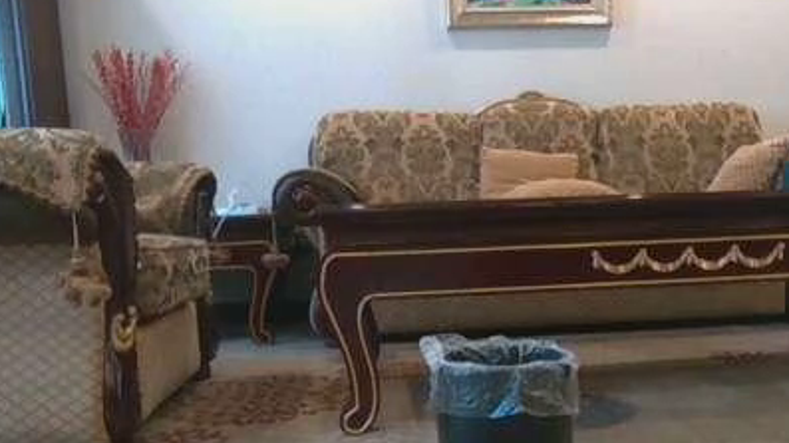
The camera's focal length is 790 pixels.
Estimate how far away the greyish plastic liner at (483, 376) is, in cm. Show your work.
True size: about 22.3 cm
Edge pixels: (430, 376), (577, 376)
Size in pixels = 577 - 430 = 147 px
Distance from the camera = focal length * true size / size in pixels = 790 * 22.3 / 147 = 119.8 cm
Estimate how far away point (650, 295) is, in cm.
304.6
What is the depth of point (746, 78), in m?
3.92
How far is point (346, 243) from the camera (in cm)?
172.5
